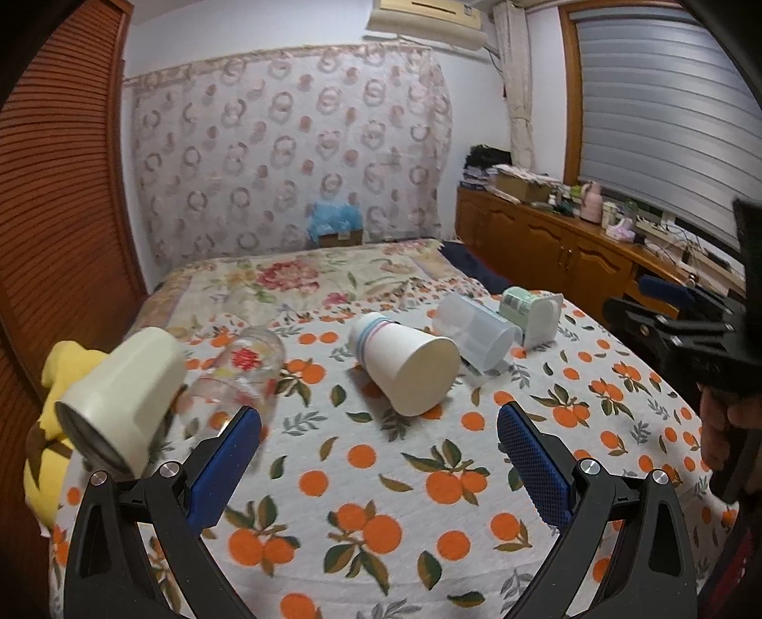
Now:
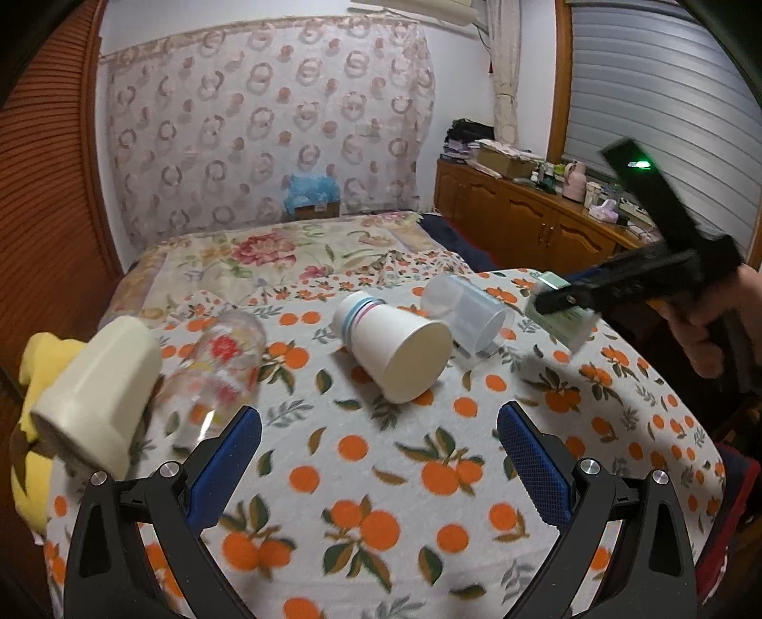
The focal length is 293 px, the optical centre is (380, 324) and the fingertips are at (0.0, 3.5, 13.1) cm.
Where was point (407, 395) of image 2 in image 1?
[416, 409]
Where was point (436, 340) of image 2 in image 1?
[442, 355]
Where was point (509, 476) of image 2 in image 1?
[513, 487]
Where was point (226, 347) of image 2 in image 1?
[247, 358]
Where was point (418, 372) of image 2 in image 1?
[426, 385]
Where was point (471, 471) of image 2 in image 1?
[476, 481]
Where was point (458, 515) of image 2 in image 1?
[460, 523]
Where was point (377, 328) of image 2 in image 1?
[387, 344]
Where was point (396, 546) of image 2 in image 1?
[396, 550]
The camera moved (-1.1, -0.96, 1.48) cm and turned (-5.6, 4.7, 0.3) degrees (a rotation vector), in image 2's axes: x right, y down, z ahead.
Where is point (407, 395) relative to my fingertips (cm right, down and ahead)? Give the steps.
Match in image 1: (416, 409)
Lens distortion: small
With the camera's turn undone = (416, 409) rotated by (5.6, -4.7, -0.3) degrees = (392, 378)
Parallax in y = 378 − 395 = -17 px
Pixels from centre = 378 − 324 = 54 px
Depth = (focal length × move down − pixels from centre × move ahead) ÷ parallax = (293 × (-0.96) − 54 × 1.48) ÷ (-17) = (-281.28 − 79.92) ÷ (-17) = -361.2 ÷ (-17) = 21.2 cm
Right of the camera ≈ 2.0 cm
Down from the camera ≈ 5.3 cm
From the fingertips = (right, down, depth) − fingertips = (2.0, 5.3, 21.2) − (0.0, 3.5, 13.1) = (2.0, 1.8, 8.1) cm
Is that point where the fingertips would close? no
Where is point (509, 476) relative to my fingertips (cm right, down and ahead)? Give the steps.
Match in image 1: (513, 487)
Lens distortion: too large to triangulate
Estimated depth ≈ 17.6 cm
Right of the camera ≈ 9.3 cm
Down from the camera ≈ 11.0 cm
From the fingertips = (right, down, depth) − fingertips = (9.3, 11.0, 17.6) − (0.0, 3.5, 13.1) = (9.3, 7.5, 4.5) cm
Is that point where the fingertips would close? no
